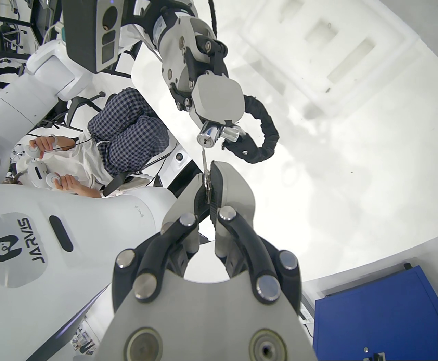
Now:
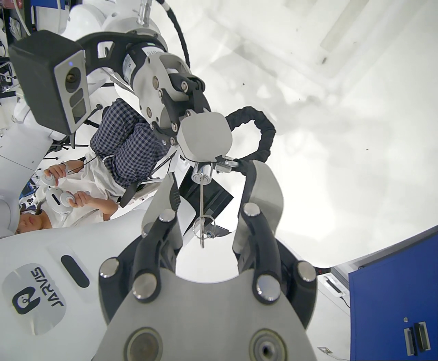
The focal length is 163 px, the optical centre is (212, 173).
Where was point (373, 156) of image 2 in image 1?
[356, 178]
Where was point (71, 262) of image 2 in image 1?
[58, 224]
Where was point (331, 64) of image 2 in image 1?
[333, 94]
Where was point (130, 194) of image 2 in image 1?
[117, 184]
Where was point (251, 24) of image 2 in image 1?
[273, 48]
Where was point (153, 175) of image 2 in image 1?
[143, 171]
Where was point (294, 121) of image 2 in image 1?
[293, 137]
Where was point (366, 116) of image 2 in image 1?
[355, 143]
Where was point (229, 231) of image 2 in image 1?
[209, 240]
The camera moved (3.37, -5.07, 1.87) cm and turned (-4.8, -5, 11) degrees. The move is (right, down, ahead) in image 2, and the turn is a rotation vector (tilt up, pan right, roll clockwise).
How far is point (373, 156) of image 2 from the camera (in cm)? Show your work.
Match in image 1: (356, 178)
Lens distortion: too large to triangulate
Depth by eye ~ 31.4 cm
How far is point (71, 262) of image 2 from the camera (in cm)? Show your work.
Match in image 1: (58, 224)
Lens distortion: too large to triangulate
Depth by eye ~ 27.4 cm
